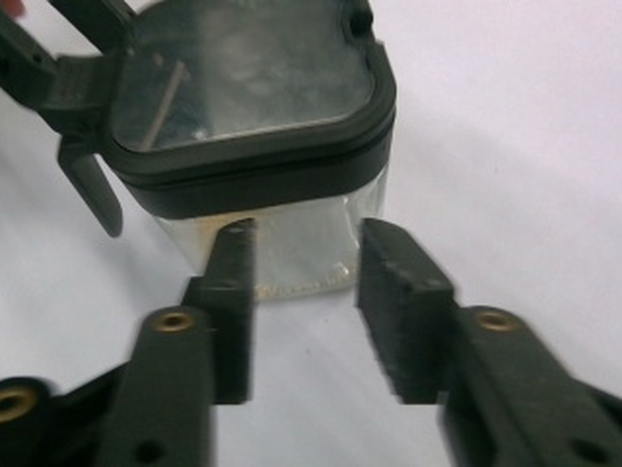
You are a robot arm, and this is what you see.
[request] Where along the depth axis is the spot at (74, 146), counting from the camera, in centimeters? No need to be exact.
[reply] Maybe 13cm.
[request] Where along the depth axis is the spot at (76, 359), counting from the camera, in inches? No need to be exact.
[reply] Approximately 6in.
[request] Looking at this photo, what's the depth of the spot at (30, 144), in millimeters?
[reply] It's 228mm away.
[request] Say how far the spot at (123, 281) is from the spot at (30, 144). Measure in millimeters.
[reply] I get 117mm.
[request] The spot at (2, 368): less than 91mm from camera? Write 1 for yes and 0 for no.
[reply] 0
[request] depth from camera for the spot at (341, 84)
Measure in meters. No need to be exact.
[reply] 0.10m.
